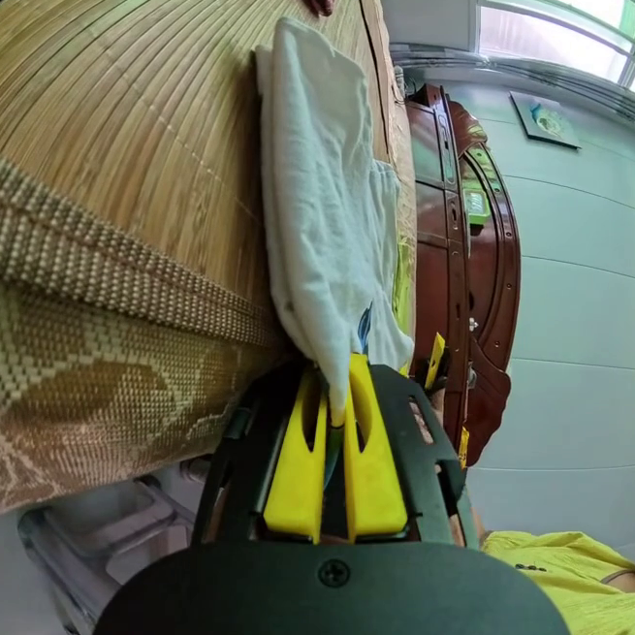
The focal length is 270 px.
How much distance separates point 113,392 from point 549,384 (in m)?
2.049

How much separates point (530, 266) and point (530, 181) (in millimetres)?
779

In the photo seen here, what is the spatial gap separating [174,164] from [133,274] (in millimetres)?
42

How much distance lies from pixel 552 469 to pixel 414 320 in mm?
1450

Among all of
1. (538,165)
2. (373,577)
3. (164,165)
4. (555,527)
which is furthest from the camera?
(538,165)

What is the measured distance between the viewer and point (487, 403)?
1.352 meters

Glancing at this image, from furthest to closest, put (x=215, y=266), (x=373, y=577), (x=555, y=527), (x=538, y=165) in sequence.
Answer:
(x=538, y=165) → (x=555, y=527) → (x=215, y=266) → (x=373, y=577)

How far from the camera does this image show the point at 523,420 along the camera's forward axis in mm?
1349

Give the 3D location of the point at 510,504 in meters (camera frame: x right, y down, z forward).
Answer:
(1.293, 1.202, 1.234)

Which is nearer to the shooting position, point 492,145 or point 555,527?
point 555,527

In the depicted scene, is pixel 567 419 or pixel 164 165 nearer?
pixel 164 165

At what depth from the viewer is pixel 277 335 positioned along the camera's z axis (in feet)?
0.524

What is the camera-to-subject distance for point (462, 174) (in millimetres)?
1717

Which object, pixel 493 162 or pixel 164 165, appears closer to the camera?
pixel 164 165

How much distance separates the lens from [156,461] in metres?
0.097

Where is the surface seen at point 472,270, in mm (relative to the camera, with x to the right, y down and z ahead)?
(965, -322, 1547)

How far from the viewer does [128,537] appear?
0.430 metres

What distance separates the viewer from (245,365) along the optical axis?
5.35 inches

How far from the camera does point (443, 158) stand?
1.594m

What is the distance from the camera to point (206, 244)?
0.327ft

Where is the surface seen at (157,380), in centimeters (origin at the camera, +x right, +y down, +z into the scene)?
(-5.7, 2.0, 8.6)

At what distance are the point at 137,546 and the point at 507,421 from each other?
6.378 feet

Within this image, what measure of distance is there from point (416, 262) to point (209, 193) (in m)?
1.419
